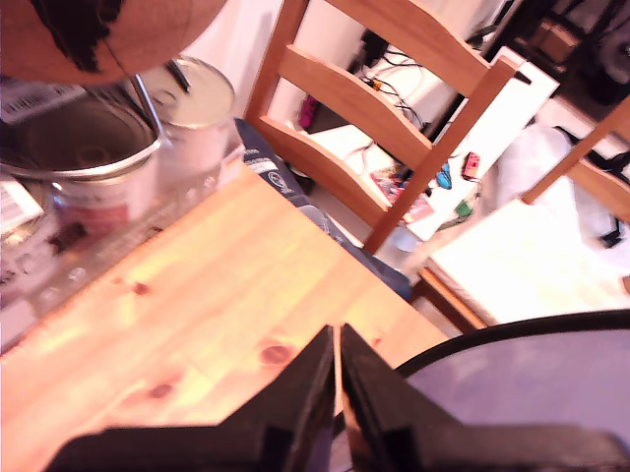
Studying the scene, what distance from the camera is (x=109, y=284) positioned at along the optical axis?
1.432 ft

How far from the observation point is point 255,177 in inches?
22.33

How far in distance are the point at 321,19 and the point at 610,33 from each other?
7.901 ft

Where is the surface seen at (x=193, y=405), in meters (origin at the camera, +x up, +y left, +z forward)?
(-0.153, 0.113, 0.402)

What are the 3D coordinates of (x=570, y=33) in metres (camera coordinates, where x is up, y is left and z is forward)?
(1.181, -1.470, 2.613)

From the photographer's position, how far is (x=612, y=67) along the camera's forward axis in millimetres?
2604

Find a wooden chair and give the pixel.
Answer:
[394, 108]

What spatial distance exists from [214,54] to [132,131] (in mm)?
422

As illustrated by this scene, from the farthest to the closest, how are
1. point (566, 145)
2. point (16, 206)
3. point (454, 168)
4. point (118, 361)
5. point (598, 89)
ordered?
1. point (598, 89)
2. point (566, 145)
3. point (454, 168)
4. point (118, 361)
5. point (16, 206)

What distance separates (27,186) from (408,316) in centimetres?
39.8

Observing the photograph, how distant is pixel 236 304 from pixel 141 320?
0.09 metres

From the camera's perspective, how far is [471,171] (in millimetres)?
1281

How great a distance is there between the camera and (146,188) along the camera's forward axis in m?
0.41

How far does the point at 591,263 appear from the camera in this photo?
42.20 inches

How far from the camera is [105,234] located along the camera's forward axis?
403mm

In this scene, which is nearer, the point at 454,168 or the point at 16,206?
the point at 16,206

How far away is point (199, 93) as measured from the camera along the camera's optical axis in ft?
1.48

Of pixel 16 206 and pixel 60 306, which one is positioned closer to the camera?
pixel 16 206
